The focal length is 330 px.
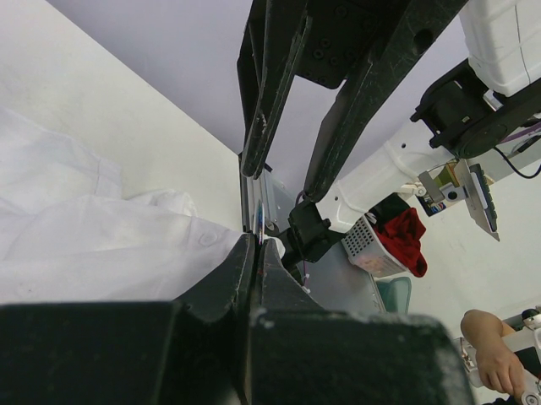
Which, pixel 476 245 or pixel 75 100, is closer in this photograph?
pixel 75 100

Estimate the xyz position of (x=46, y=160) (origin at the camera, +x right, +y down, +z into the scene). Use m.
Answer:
(-0.229, -0.047, 0.340)

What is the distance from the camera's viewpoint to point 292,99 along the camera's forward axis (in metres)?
0.712

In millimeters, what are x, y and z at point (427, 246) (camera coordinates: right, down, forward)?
(996, 255, 2078)

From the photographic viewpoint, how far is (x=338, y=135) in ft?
0.480

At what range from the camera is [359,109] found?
142mm

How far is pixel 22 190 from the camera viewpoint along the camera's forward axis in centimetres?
30.3

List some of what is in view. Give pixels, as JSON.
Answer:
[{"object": "garment", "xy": [84, 236]}, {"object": "thin brooch", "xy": [259, 215]}]

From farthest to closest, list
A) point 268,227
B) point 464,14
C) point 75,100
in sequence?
point 268,227, point 75,100, point 464,14

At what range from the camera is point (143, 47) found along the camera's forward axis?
611mm

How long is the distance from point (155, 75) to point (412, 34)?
61.7 centimetres

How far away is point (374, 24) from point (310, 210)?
1.294ft

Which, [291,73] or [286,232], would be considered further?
[286,232]

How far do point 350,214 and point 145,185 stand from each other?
295 millimetres

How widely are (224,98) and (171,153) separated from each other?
223 mm

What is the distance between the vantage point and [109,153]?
0.423 meters

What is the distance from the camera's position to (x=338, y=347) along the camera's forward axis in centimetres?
3.1

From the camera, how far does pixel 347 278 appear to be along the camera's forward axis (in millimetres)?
852
